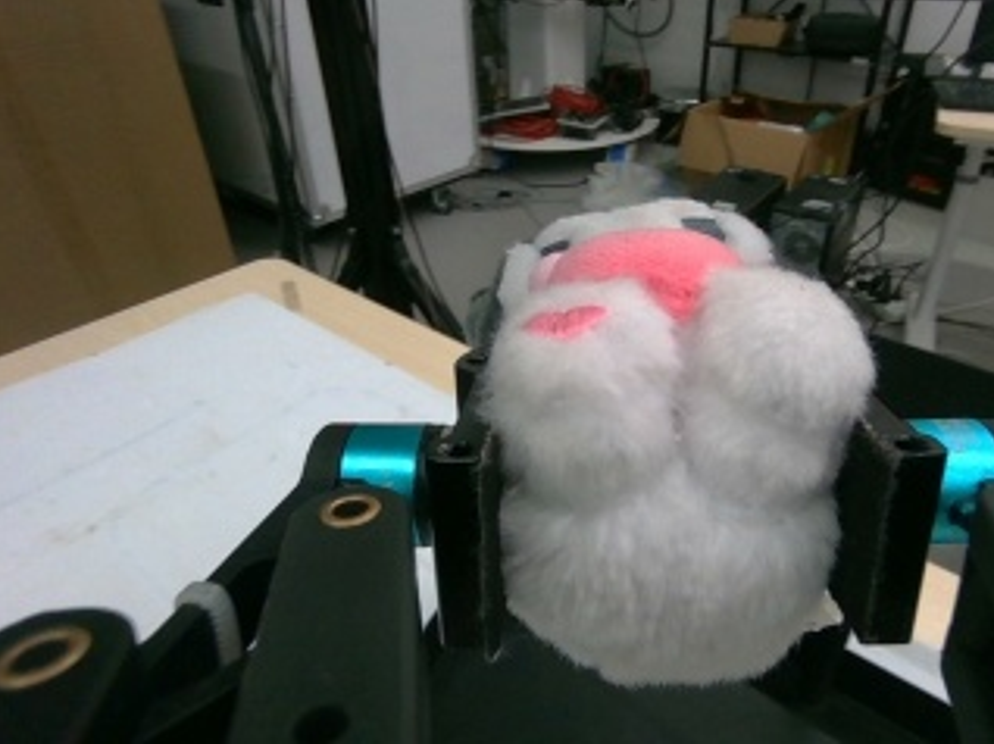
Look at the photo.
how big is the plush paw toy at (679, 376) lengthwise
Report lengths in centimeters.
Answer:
Estimated 7.3 centimeters.
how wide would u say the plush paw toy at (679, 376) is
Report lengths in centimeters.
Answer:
Somewhere near 4.3 centimeters.
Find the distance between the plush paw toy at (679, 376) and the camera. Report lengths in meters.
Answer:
Approximately 0.084 meters.
